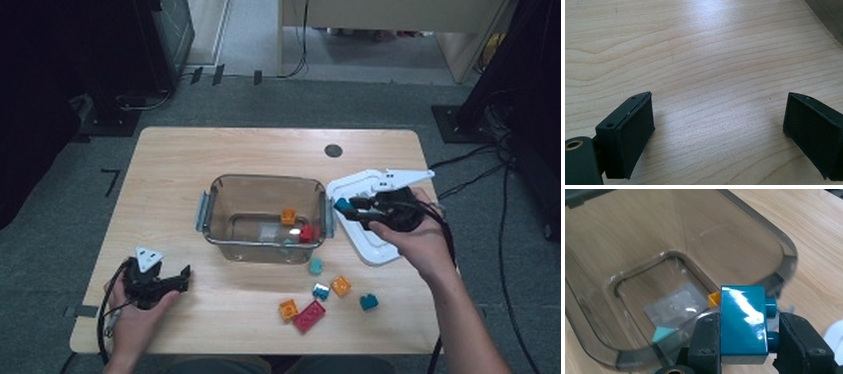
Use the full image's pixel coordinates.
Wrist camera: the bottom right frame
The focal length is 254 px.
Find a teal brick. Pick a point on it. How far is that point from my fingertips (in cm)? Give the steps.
Where the fingertips would meet: at (749, 333), depth ≈ 11.2 cm
Teal brick: at (743, 322), depth ≈ 9.8 cm
Forward = object depth - fingertip depth = 9.8 - 11.2 = -1.4 cm
Right of the fingertips ≈ -0.3 cm
Down from the fingertips ≈ -0.5 cm
Distance = √(forward² + right² + down²) = √((-1.4)² + (-0.3)² + (-0.5)²) = 1.5 cm
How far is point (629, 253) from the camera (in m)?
0.351
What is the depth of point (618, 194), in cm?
29.2
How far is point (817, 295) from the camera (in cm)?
32.6
